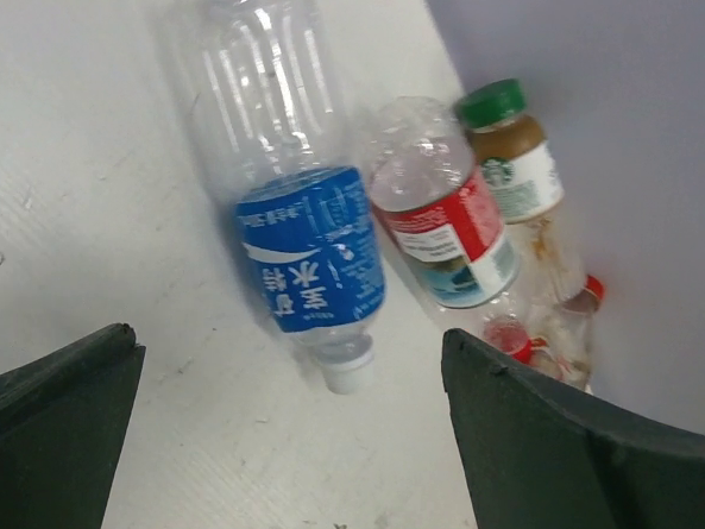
How far does the camera sit from the surface at <146, 520>? Reply in plain English. Around 24.1 cm.
How far does the camera sit from the surface at <307, 460>? Reply in plain English. Around 30.7 cm.
How far does the camera sit from the surface at <316, 291>? Reply in plain English. Around 24.1 cm.
How far does the camera sit from the surface at <404, 478>? Reply in plain English. Around 36.5 cm.
How far does the camera sit from the surface at <315, 428>? Reply in plain English. Around 31.0 cm.
How far does the camera sit from the surface at <434, 410>? Reply in plain English. Around 38.3 cm.
How far off is the surface at <511, 304> from whoever took this picture? Reply in plain English. The depth is 40.5 cm.
